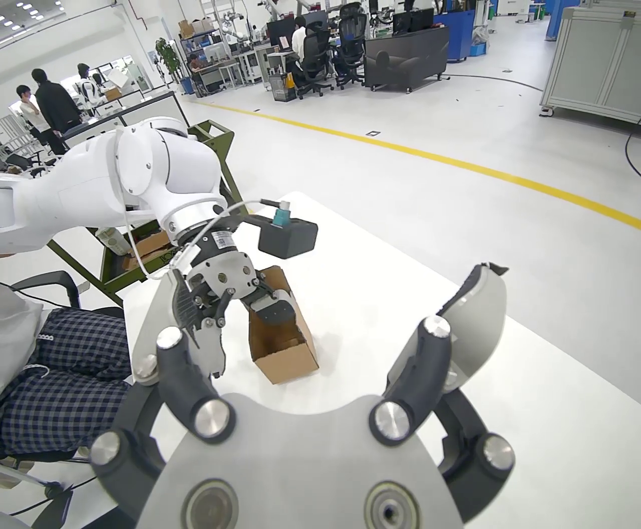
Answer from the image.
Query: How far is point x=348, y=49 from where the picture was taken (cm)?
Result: 292.1 cm
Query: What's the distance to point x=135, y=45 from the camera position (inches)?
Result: 158.2 in
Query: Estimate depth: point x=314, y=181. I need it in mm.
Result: 1872 mm
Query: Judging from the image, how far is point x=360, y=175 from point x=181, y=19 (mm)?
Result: 4253 mm
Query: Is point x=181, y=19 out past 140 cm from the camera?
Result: yes
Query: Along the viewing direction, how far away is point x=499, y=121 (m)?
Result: 2.043 m
